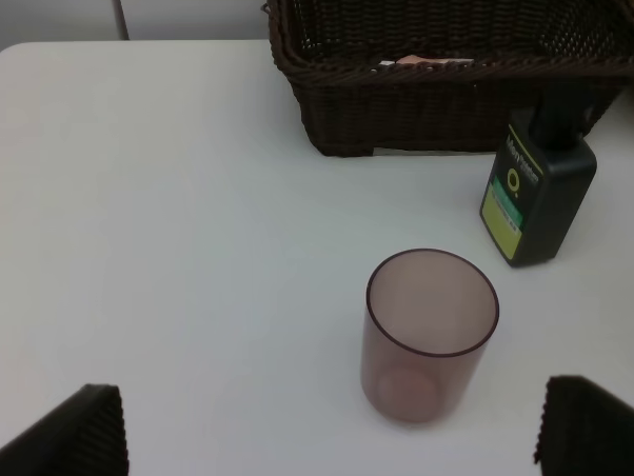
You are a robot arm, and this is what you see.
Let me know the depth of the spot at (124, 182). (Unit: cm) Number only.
51.0
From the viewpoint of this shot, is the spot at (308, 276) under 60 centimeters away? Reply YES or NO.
YES
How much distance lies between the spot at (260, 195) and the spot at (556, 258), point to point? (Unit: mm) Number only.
229
